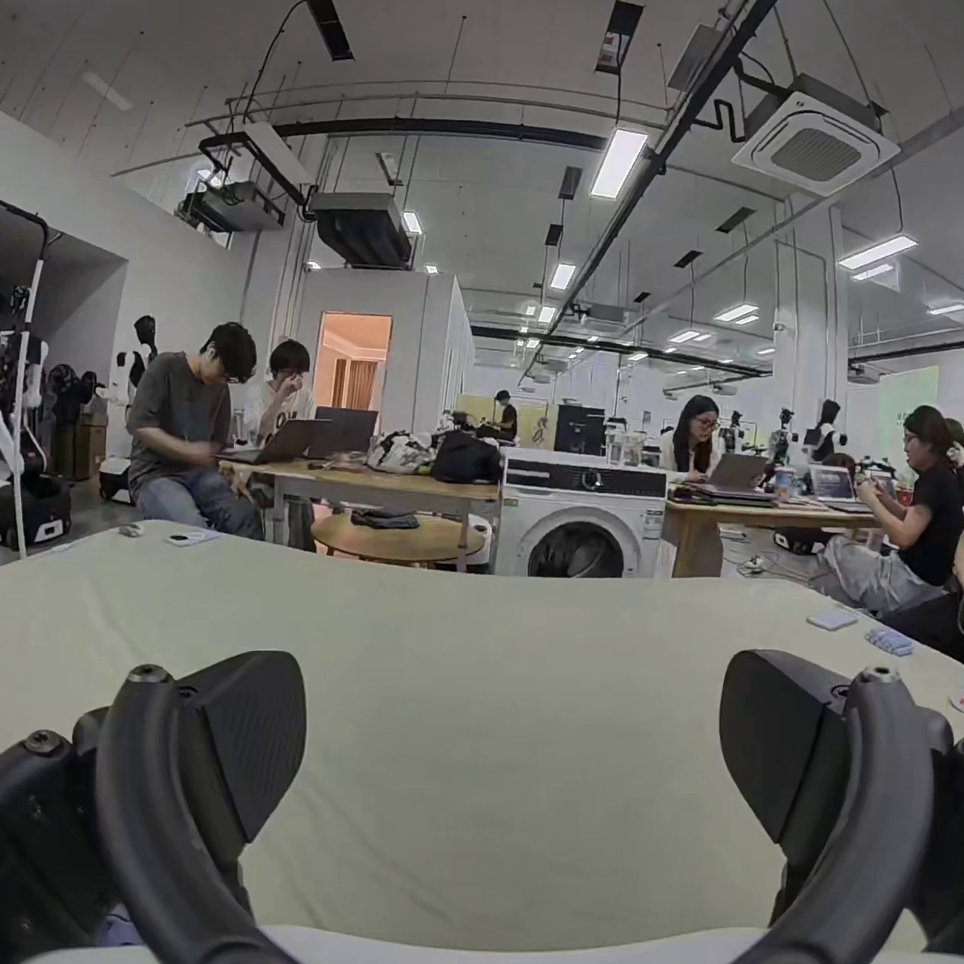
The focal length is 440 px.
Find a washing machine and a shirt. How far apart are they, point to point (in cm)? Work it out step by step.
Washing machine: pixel (576, 514), depth: about 147.5 cm
Shirt: pixel (173, 403), depth: about 143.8 cm
Offset in the image plane: about 162.3 cm
Depth offset = 147.5 - 143.8 = 3.7 cm
Total distance = sqrt(offset in the image plane^2 + depth offset^2) = sqrt(162.3^2 + 3.7^2) = 162.3 cm
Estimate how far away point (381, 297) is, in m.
6.091
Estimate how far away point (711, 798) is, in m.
0.349
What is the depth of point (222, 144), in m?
3.237
